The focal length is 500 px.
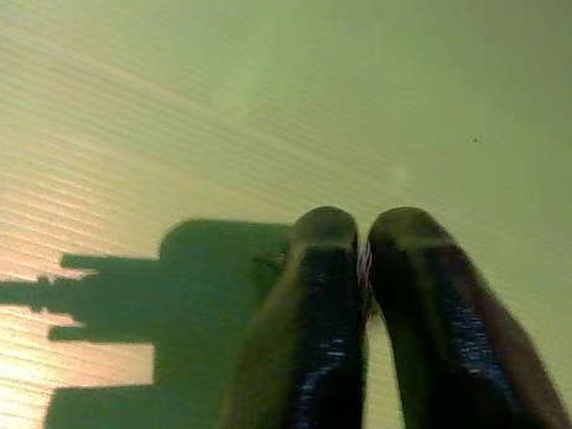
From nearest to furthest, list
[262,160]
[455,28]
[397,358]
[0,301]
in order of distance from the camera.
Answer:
1. [397,358]
2. [0,301]
3. [262,160]
4. [455,28]

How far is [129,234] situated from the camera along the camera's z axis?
0.424ft

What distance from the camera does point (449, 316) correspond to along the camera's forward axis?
0.065 meters

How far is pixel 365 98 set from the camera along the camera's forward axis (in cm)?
16.7

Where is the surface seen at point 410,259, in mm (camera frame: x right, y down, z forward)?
(19, 7, 74)

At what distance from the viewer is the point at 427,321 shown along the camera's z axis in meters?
0.067

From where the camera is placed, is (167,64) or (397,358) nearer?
(397,358)

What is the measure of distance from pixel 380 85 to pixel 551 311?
0.101 metres

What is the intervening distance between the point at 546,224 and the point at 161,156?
14.1cm

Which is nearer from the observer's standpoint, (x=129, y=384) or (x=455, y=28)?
(x=129, y=384)

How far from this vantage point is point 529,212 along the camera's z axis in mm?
179

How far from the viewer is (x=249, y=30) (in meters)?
0.158

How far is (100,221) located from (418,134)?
0.107m

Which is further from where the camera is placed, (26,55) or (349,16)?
(349,16)

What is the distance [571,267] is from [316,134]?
0.110m

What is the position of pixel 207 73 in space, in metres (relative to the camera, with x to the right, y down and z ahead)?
(-0.024, -0.042, 0.149)

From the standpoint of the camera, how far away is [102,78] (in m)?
0.138

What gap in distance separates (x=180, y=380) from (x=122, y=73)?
0.276ft

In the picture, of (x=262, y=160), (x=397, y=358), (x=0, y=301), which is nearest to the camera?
(x=397, y=358)

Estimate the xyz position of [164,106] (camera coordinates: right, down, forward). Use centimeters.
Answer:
(-3.4, -3.1, 14.2)

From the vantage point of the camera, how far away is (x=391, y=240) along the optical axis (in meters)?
0.080

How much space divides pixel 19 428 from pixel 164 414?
29 mm

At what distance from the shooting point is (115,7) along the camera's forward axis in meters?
0.145
